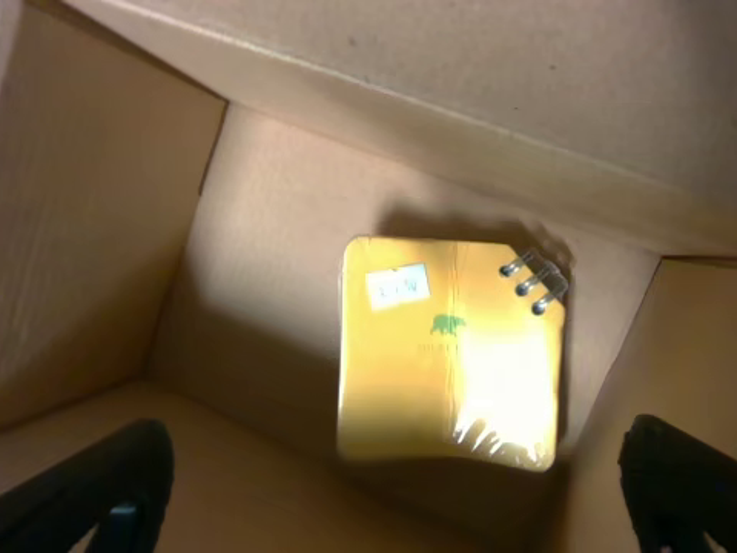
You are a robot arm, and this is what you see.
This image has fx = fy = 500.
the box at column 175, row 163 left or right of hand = left
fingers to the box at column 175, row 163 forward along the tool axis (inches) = 4.7
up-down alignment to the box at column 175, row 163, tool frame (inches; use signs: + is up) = 1.2
